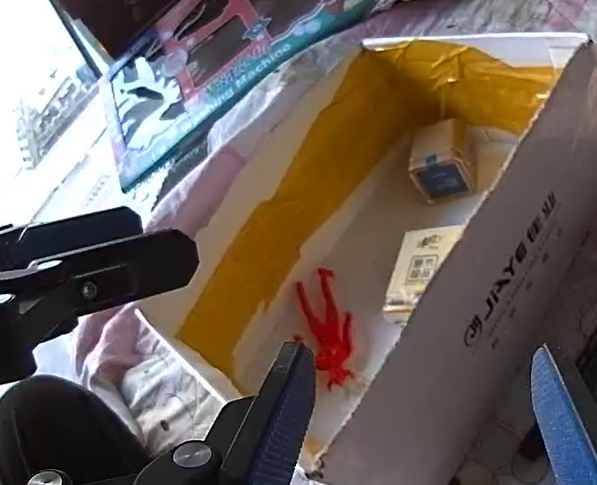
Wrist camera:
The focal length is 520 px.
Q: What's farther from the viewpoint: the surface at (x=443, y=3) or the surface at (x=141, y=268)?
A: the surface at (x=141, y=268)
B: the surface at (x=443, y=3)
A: B: the surface at (x=443, y=3)
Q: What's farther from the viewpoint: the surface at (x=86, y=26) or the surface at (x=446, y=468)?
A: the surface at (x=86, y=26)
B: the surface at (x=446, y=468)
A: A: the surface at (x=86, y=26)
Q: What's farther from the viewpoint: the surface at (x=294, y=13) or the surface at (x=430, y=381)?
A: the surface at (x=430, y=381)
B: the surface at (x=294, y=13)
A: B: the surface at (x=294, y=13)
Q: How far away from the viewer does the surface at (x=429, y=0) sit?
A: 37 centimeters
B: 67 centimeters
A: B: 67 centimeters
